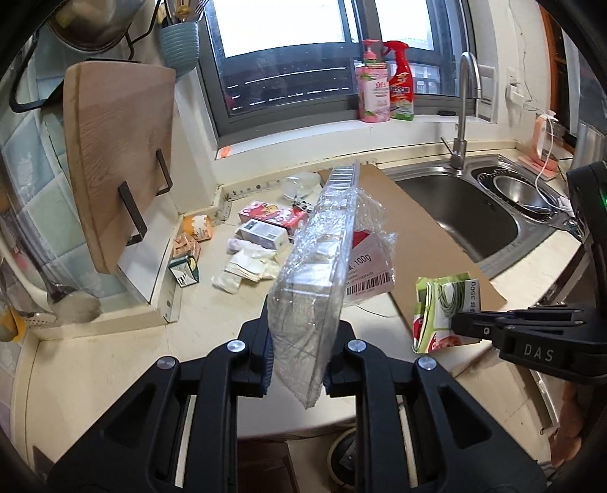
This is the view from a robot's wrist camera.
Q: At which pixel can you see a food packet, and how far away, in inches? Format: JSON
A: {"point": [444, 307], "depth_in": 6}
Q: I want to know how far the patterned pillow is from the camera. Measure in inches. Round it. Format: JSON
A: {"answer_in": null}
